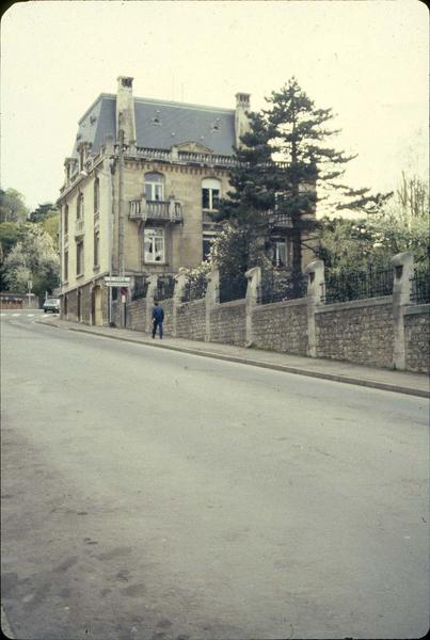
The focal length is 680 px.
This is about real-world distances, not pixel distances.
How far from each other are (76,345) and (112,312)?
1978 centimetres

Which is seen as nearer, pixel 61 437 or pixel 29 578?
pixel 29 578

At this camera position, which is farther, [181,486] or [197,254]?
[197,254]

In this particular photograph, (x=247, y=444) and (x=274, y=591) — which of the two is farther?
(x=247, y=444)

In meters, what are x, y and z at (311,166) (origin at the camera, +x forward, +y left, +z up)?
(34.03, -4.83, 7.70)

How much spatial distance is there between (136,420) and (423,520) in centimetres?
469

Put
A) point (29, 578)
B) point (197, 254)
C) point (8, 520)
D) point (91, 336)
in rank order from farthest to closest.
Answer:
point (197, 254), point (91, 336), point (8, 520), point (29, 578)

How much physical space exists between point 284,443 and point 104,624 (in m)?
4.98

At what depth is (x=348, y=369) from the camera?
1855 cm

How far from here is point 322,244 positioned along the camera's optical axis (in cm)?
3716

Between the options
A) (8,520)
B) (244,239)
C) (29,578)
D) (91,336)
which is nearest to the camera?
(29,578)

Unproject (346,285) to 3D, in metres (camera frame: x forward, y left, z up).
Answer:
(21.22, -4.11, 1.09)

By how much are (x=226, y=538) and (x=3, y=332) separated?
2534 cm

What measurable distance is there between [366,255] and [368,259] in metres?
0.43

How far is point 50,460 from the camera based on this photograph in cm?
668

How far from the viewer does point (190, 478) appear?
6297 millimetres

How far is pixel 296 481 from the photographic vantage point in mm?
6402

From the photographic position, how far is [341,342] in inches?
821

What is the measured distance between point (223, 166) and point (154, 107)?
7.85 meters

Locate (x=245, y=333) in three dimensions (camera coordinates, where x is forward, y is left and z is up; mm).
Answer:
(26953, -1232, -531)

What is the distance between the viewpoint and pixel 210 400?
1154 cm

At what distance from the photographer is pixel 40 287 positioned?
15797 millimetres

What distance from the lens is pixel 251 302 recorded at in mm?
26625
